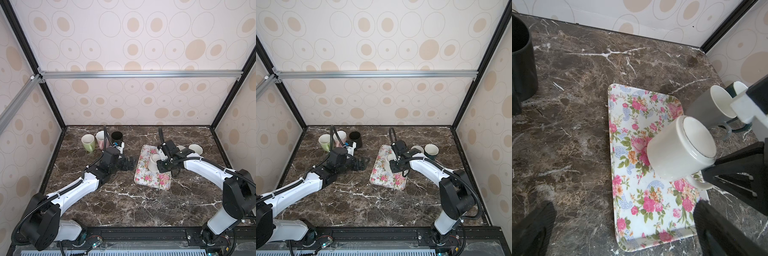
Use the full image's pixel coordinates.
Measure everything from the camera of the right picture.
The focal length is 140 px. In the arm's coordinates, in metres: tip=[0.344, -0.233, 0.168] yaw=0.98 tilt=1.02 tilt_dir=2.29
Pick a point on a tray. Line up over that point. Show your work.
Tray: at (633, 199)
Going straight down, the gripper lands at: (582, 212)
Offset right in the picture ~ 0.086 m
Offset up in the picture ~ 0.018 m
Picture right, in the arm's axes = (cos(yaw), sin(yaw)) = (cos(0.98), sin(0.98)) = (0.557, 0.830)
Picture up, in the arm's axes = (-sin(yaw), cos(yaw)) = (-0.830, 0.557)
Move = offset right * picture right + offset up * picture up = 0.086 * (0.557, 0.830) + 0.018 * (-0.830, 0.557) = (0.033, 0.081) m
Goal = tip + move = (0.344, -0.233) + (0.033, 0.081) = (0.377, -0.152) m
Distance to move = sqrt(0.033**2 + 0.081**2) = 0.087 m
Lined up to begin with (within 0.02 m)? 0.087 >= 0.02, so no
